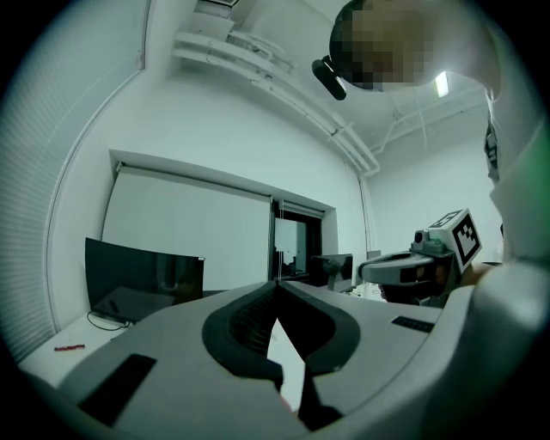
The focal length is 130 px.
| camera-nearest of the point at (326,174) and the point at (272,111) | the point at (272,111) |
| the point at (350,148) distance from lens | 6 feet |
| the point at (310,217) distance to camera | 6 feet |
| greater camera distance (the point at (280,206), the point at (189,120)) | the point at (280,206) |
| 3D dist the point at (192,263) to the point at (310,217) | 5 feet |
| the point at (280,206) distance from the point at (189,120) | 4 feet |
